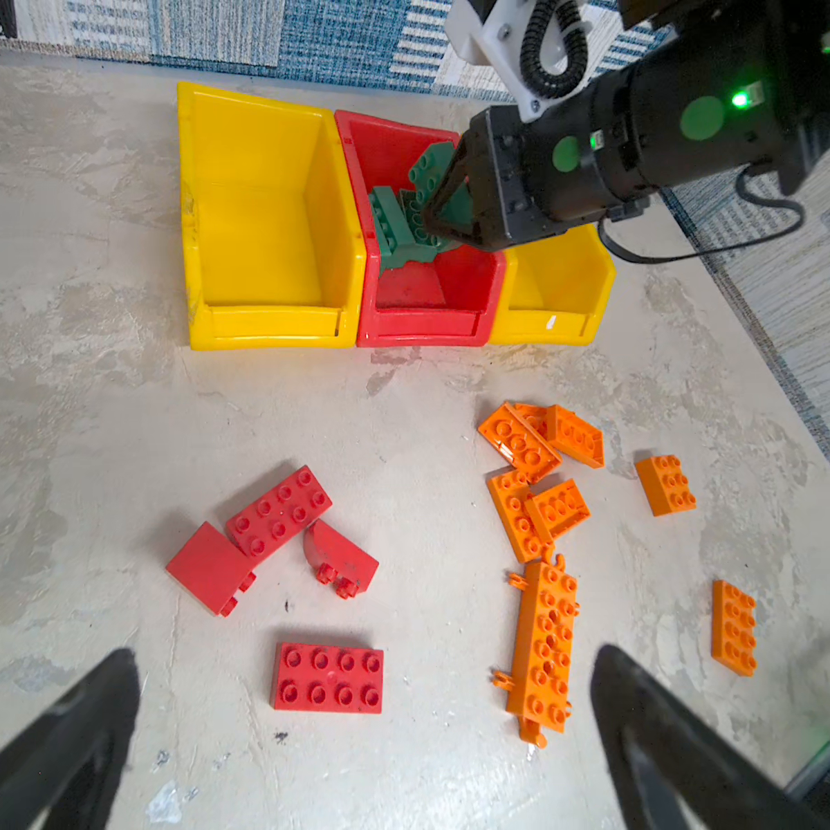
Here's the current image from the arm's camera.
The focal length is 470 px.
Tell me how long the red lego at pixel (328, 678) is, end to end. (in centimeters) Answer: 6.4 cm.
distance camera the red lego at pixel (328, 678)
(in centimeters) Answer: 27.1 cm.
